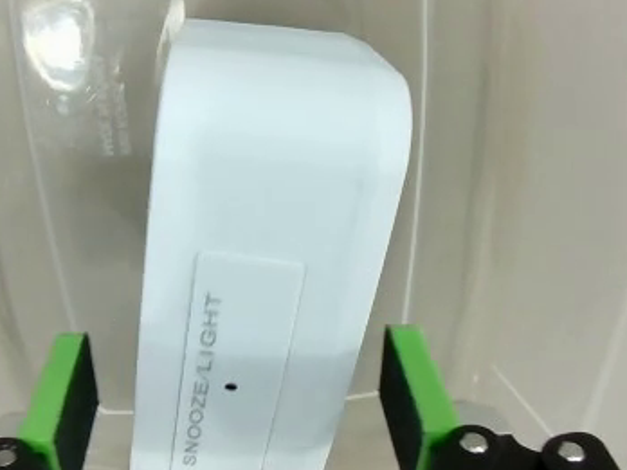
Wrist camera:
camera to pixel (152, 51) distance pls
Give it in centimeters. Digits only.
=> 17.3
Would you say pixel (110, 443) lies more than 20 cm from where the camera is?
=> yes
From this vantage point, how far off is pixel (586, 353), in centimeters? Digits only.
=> 17.9
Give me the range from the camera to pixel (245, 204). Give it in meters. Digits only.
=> 0.118
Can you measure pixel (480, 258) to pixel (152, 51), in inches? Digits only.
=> 5.0
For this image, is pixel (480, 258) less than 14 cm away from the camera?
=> no
